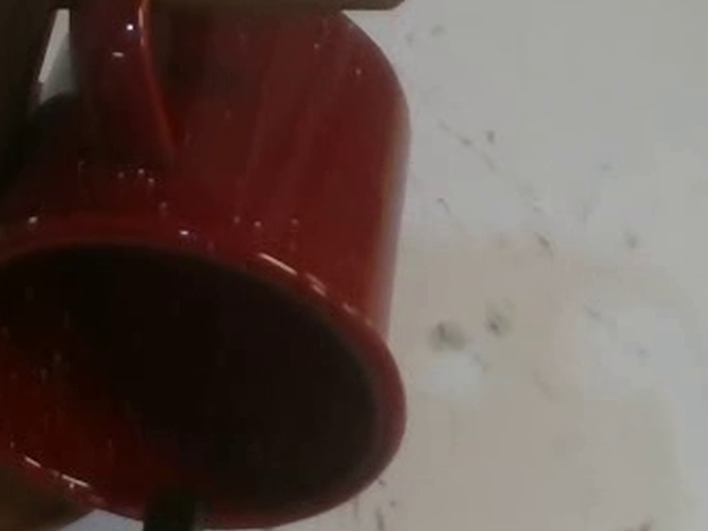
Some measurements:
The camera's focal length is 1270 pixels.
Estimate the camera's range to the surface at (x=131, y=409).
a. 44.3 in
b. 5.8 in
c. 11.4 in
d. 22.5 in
c. 11.4 in
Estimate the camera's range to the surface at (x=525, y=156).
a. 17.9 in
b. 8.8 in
a. 17.9 in
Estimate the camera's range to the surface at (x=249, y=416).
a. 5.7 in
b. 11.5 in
b. 11.5 in
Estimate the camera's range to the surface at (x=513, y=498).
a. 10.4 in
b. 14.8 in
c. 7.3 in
b. 14.8 in
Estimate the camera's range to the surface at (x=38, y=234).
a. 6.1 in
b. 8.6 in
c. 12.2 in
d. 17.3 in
b. 8.6 in
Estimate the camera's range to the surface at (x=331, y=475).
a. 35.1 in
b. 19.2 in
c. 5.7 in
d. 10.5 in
d. 10.5 in
